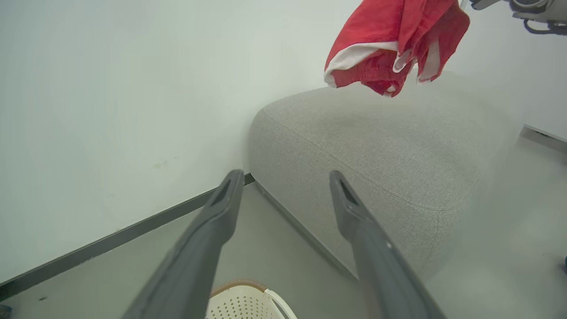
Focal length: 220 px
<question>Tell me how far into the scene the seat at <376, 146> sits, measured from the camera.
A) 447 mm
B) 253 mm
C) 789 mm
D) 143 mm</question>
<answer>A</answer>
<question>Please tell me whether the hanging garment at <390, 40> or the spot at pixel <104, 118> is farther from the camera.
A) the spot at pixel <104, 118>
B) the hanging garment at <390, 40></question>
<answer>A</answer>
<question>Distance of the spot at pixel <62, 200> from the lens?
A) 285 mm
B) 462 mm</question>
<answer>B</answer>
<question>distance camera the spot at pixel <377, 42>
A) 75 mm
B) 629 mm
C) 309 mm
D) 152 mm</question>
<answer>C</answer>
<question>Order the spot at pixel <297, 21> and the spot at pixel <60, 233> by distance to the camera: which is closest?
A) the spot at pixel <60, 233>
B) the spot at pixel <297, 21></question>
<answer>A</answer>
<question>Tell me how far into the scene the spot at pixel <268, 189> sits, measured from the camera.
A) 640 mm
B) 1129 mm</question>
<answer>A</answer>
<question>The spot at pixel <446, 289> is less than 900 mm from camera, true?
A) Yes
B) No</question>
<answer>A</answer>
